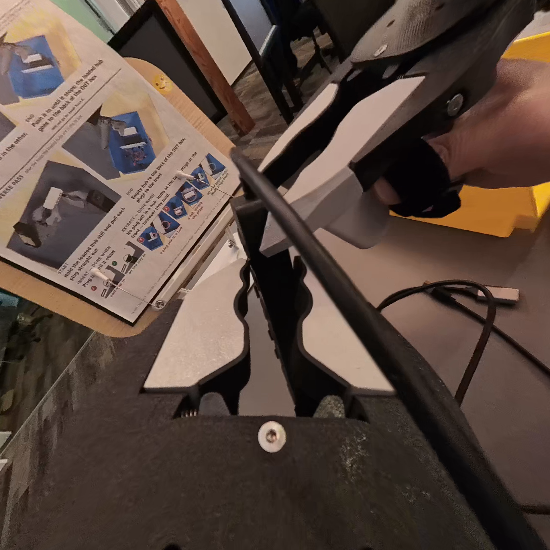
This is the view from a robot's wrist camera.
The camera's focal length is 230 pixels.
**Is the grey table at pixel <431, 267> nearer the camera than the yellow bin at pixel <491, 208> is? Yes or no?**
no

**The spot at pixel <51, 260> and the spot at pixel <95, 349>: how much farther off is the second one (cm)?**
195.7 centimetres

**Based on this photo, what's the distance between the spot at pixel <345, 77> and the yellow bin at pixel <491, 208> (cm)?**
22.4 centimetres

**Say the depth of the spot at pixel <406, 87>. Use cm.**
8.9 centimetres

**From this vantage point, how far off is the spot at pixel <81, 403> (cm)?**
190.6 centimetres

